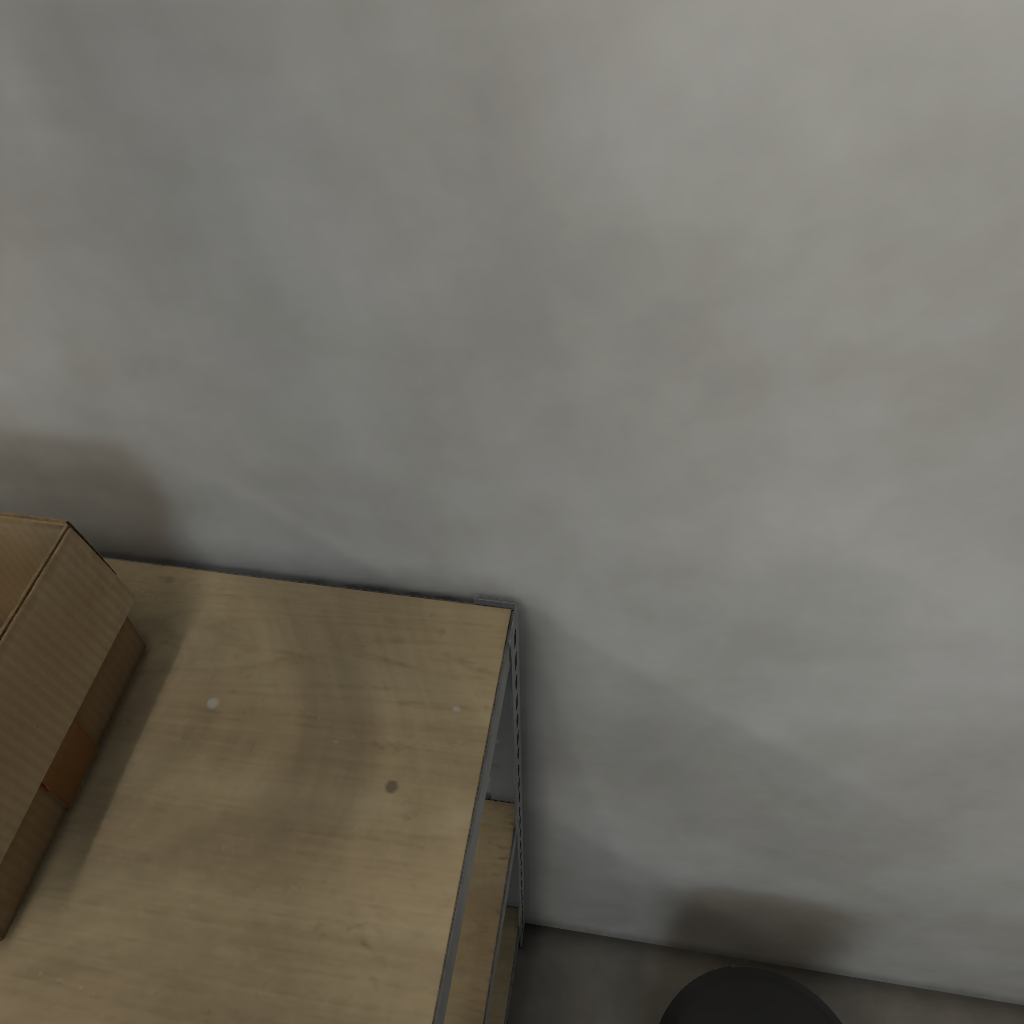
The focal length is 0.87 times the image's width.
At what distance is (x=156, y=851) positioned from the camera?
24.72 inches

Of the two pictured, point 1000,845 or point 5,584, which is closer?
point 5,584

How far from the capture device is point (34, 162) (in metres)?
0.497

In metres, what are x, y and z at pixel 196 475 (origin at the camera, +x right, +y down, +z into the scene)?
(-0.244, -0.028, 0.693)

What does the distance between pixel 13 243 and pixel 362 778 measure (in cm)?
42.5

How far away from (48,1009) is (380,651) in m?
0.319

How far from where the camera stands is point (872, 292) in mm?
476

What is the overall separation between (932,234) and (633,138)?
157 mm

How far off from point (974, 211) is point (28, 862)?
695mm

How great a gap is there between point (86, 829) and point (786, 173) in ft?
2.038

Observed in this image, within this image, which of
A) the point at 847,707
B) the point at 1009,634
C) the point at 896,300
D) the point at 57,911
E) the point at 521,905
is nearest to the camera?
the point at 896,300

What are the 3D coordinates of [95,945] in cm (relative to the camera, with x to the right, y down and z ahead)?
(-27.4, 28.6, 58.9)

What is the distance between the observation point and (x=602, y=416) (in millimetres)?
576

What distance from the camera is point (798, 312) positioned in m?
0.493

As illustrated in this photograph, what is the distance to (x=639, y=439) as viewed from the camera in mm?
587

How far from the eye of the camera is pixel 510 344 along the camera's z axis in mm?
543

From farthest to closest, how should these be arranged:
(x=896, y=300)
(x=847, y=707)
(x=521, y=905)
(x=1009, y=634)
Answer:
1. (x=521, y=905)
2. (x=847, y=707)
3. (x=1009, y=634)
4. (x=896, y=300)

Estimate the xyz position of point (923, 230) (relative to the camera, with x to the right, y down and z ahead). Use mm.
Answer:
(205, -140, 445)

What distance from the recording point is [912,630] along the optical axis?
0.698 meters

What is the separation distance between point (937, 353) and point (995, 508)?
14.4cm

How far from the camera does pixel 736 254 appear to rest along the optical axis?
47.1 cm

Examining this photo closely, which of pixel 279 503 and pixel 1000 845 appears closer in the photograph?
pixel 279 503

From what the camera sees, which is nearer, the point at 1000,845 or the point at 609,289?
the point at 609,289
